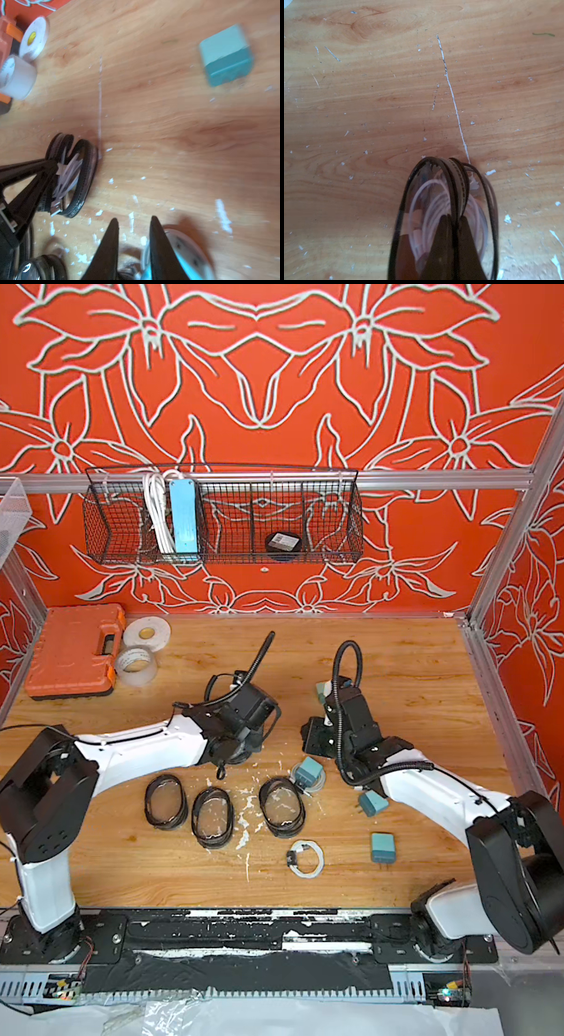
(1) Going by depth from the camera, is pixel (352, 69) the nearer one relative to pixel (344, 238)?
Solution: Nope
(2) Does the gap between the lens and pixel (488, 37) exceed 30 cm?
Solution: Nope
(3) what depth is pixel (415, 55) at
Roughly is fine.
Solution: 20 cm
(4) What's the distance from my viewpoint to pixel (315, 77)? Roughly is fine.
Solution: 23 cm
